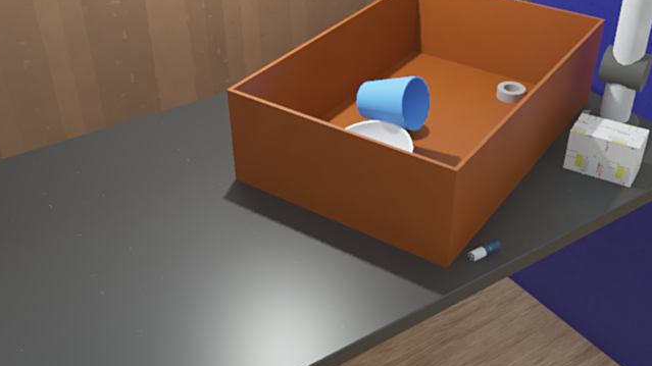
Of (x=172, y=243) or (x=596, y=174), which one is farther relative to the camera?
(x=596, y=174)

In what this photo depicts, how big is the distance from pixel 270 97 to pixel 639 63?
0.627 metres

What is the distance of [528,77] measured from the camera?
60.50 inches

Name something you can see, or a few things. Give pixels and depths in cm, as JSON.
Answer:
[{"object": "cup", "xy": [390, 98], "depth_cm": 122.4}, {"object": "box", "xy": [605, 149], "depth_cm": 123.5}, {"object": "battery", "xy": [485, 250], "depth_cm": 110.2}]

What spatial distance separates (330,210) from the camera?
1180mm

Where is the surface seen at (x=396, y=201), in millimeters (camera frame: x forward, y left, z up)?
(1085, -101, -26)

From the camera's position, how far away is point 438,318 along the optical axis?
89.02 inches

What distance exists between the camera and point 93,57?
4.682 feet

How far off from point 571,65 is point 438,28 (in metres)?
0.378

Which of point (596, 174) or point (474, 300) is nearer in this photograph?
point (596, 174)

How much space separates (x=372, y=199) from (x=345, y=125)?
329 millimetres

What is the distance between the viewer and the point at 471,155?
102.3cm

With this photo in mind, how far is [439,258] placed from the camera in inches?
42.95

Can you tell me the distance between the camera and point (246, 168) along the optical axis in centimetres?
125.1

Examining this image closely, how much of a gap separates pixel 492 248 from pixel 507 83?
508mm

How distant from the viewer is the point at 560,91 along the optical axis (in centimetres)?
129.4

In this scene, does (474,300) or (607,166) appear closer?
(607,166)

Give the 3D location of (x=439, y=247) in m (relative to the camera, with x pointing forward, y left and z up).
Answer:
(1.080, -0.162, -0.092)
